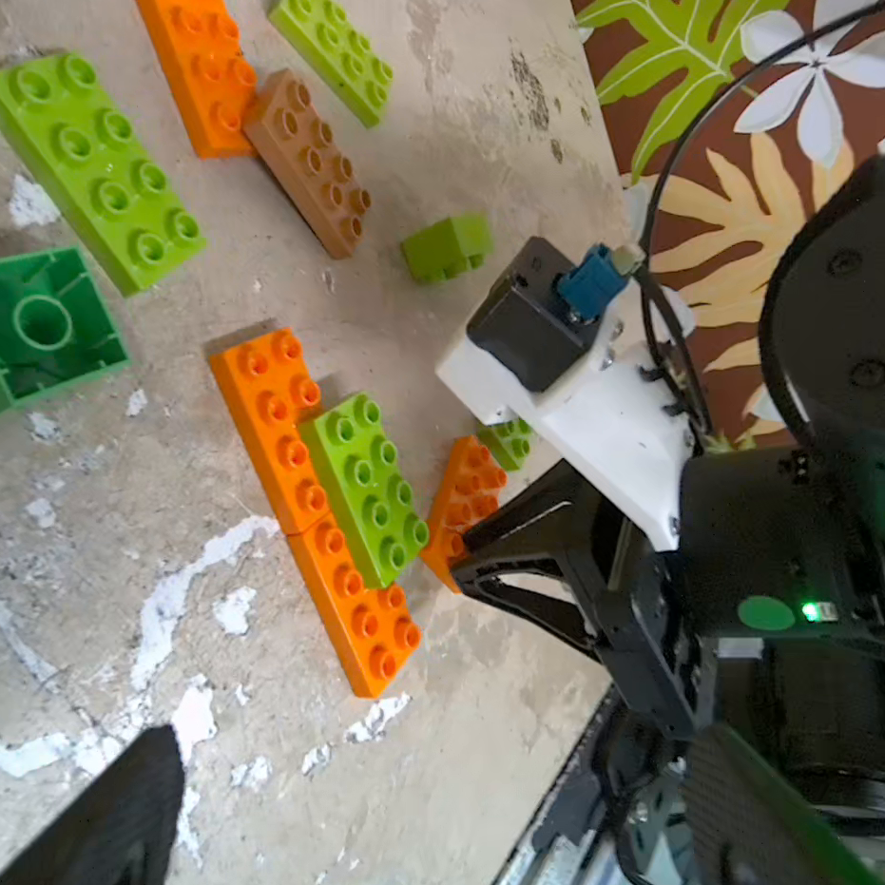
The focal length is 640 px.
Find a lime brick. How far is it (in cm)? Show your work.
Location: (66, 129)
Edges: (48, 194), (133, 133)
Size in pixels = √((133 − 48)² + (194 − 133)²) = 105 px
True size ≈ 3.0 cm
Depth = focal length × true size / size in pixels = 640 × 3.0 / 105 = 18.3 cm
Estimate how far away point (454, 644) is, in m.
0.288
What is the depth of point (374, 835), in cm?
23.1
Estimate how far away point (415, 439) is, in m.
0.294
